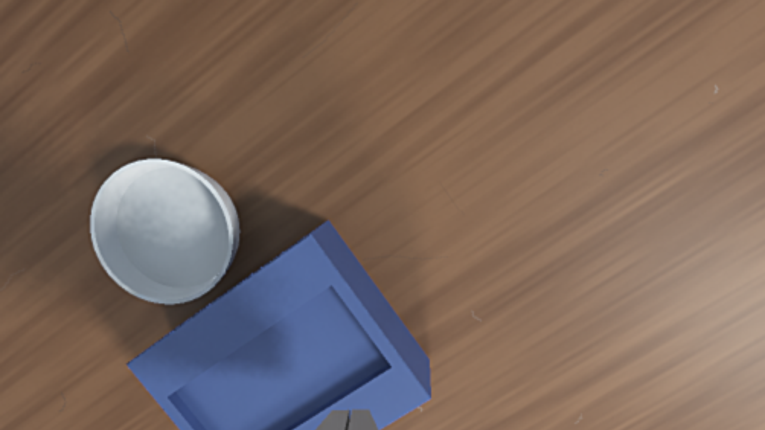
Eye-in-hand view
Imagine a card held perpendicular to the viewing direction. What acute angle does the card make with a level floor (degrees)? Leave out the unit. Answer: 9
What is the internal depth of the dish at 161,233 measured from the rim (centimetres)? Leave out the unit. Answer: 1.2
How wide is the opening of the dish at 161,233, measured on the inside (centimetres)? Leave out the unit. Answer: 5.8
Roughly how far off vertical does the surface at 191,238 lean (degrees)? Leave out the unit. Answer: 90
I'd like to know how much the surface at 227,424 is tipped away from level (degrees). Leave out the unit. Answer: 0
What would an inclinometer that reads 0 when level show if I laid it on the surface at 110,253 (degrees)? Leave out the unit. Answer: 80
